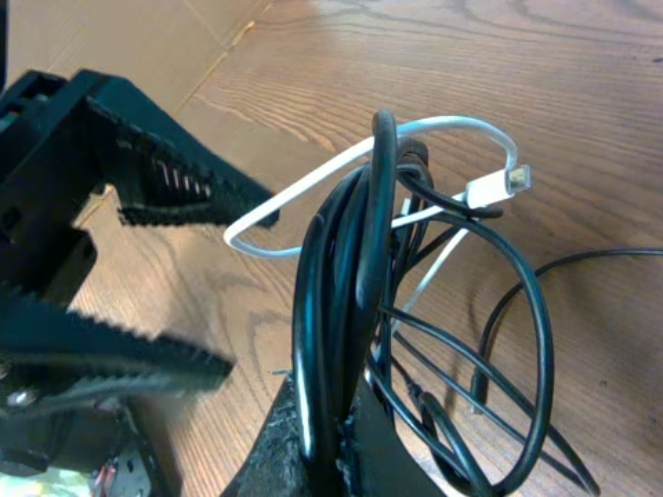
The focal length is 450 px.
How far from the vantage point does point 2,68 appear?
12.1cm

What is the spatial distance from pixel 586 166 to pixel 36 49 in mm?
851

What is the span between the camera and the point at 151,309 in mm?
600

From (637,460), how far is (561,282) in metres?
0.119

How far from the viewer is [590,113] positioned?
0.388 m

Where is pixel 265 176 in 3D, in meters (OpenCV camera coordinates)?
(-0.091, -0.099, 0.611)

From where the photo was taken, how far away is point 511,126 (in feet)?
1.401

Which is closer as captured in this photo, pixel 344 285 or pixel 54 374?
pixel 344 285

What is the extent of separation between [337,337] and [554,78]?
0.444m

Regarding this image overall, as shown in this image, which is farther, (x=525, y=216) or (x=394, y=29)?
(x=394, y=29)

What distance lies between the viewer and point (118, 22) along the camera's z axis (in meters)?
0.796

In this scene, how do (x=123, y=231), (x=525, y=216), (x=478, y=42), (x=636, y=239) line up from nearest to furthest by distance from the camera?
1. (x=636, y=239)
2. (x=525, y=216)
3. (x=478, y=42)
4. (x=123, y=231)

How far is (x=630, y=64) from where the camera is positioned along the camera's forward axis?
393mm

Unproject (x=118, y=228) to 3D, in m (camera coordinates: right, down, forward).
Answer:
(-0.387, -0.036, 0.792)

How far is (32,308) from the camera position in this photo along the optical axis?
11.5 cm

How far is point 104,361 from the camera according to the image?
0.119 metres

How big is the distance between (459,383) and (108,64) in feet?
2.726
